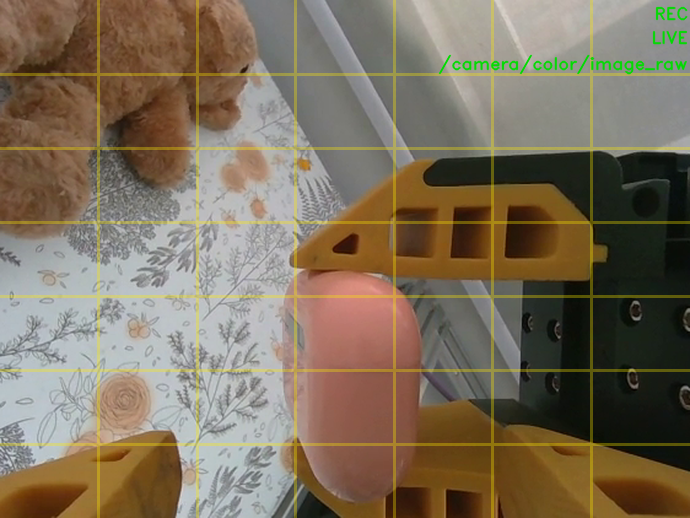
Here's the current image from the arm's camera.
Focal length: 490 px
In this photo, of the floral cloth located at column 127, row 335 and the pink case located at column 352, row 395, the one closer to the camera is the pink case.
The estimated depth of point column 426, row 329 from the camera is 68.0 cm.
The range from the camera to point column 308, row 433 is 8.7 cm.
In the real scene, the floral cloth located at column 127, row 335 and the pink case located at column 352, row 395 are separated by 29.5 cm, point to point.
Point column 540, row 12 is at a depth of 56.5 cm.
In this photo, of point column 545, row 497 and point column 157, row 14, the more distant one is point column 157, row 14.
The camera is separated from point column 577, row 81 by 58.1 cm.
